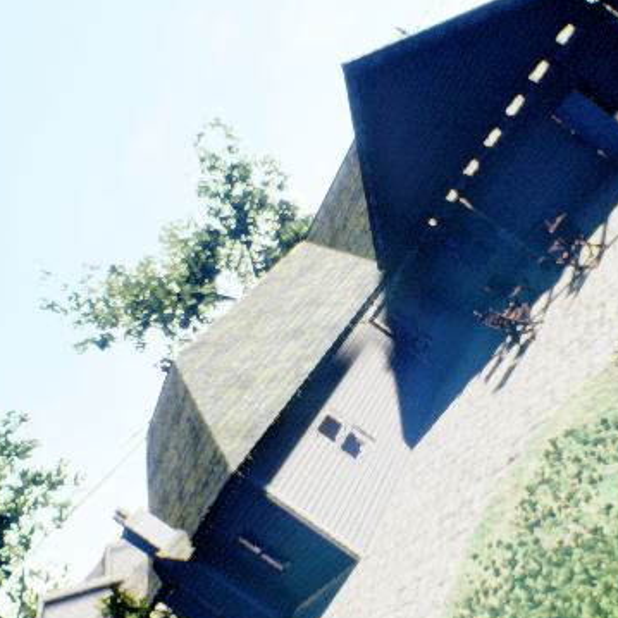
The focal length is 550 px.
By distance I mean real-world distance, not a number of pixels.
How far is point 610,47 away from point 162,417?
1789cm

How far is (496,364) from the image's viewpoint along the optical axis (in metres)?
12.3

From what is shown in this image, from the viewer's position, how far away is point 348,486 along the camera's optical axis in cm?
1299

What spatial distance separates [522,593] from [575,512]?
0.99 meters

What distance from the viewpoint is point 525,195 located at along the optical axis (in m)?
16.2

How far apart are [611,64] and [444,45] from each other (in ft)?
14.1

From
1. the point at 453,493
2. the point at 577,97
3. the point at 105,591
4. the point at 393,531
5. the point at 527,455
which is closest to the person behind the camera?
the point at 527,455

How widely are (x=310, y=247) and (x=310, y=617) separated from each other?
1679 cm

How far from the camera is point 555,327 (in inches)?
399

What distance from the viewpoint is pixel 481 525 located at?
7.24m

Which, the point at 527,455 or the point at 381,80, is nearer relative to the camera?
the point at 527,455

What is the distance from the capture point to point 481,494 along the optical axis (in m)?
7.97

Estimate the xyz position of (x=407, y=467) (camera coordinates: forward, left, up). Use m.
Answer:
(13.66, -2.55, -4.12)

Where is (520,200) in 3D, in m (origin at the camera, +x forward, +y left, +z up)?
(16.32, -6.36, 3.17)

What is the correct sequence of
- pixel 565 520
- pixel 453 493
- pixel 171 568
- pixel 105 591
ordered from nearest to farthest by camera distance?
pixel 565 520 → pixel 453 493 → pixel 171 568 → pixel 105 591

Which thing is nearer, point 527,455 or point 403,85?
point 527,455

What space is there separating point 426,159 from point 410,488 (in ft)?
33.1

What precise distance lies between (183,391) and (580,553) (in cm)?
1454

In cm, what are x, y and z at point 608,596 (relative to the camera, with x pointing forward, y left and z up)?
(401, -242, -232)

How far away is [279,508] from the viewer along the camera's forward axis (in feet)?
40.5

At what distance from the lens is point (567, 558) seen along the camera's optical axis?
189 inches

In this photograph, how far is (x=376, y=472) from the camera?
1355 cm

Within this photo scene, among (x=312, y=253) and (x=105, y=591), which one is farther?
(x=105, y=591)
